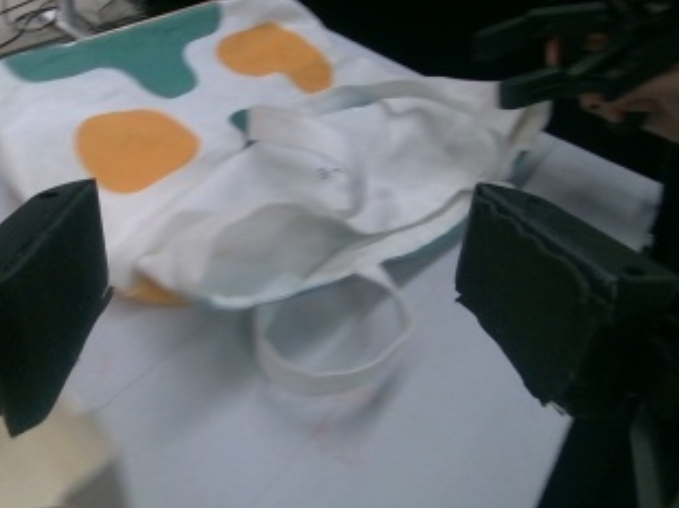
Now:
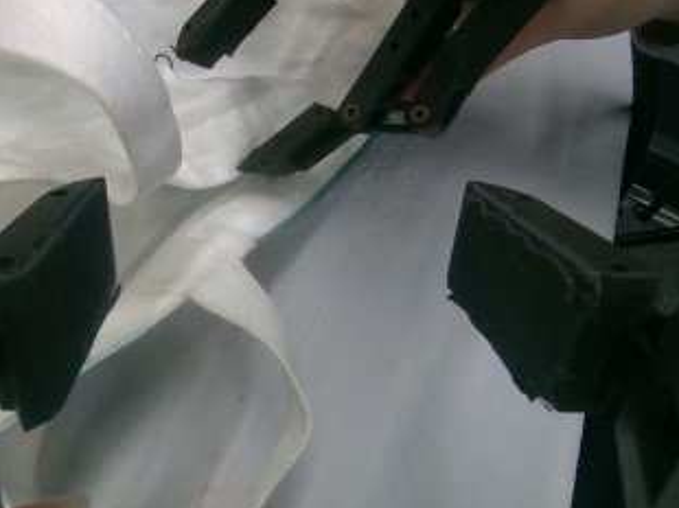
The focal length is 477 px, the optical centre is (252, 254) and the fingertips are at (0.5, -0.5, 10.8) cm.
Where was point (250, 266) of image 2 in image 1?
[386, 267]
